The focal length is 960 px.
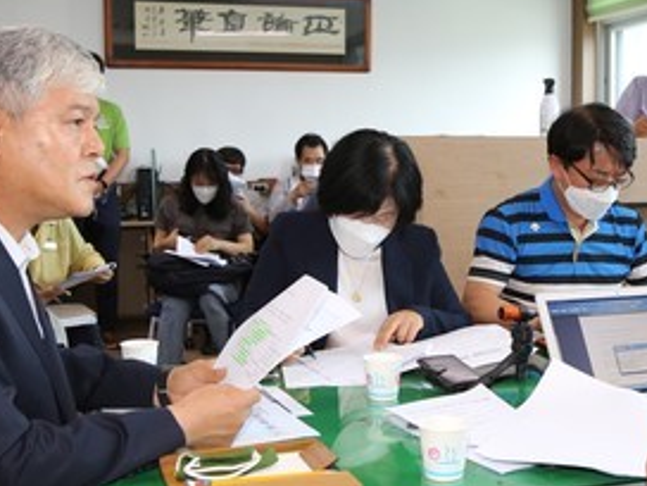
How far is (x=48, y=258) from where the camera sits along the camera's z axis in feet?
11.3

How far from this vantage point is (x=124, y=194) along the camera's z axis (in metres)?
7.14

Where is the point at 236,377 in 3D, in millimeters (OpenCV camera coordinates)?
(-150, 237, 1727)

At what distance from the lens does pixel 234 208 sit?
5.75m

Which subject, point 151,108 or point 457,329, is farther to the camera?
point 151,108

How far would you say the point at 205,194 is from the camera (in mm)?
5677

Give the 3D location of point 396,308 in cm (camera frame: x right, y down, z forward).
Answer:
(18, 16, 241)

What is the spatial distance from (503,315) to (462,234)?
3.32 feet

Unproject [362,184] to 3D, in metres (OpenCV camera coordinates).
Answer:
(0.10, -0.14, 2.30)

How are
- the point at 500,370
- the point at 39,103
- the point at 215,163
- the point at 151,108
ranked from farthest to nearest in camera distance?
1. the point at 151,108
2. the point at 215,163
3. the point at 500,370
4. the point at 39,103

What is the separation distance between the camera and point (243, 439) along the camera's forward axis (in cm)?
143

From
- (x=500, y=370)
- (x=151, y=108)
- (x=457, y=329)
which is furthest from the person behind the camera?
(x=151, y=108)

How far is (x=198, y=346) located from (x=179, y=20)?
8.90 ft

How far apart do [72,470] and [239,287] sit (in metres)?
3.97

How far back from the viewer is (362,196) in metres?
2.31

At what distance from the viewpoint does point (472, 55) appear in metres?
7.99

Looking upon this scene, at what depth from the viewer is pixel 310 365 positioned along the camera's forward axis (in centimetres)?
196

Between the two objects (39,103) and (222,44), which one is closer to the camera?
(39,103)

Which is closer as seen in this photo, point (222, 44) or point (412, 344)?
point (412, 344)

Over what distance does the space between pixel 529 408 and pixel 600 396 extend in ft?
0.46

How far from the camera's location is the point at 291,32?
7618 millimetres

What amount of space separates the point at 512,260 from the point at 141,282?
5085 mm

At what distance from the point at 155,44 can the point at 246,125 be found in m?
0.89
